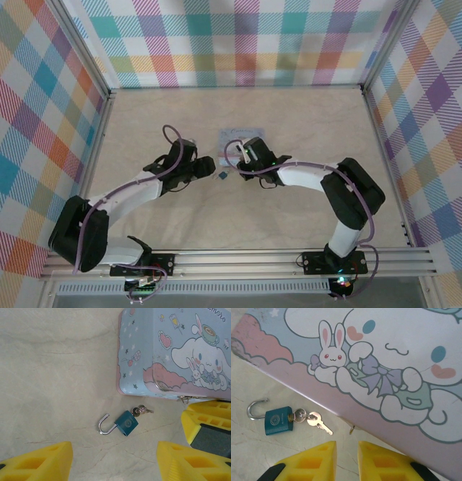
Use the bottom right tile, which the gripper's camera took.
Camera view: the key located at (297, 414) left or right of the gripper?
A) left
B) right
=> A
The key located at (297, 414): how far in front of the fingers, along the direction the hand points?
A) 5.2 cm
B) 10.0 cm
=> A
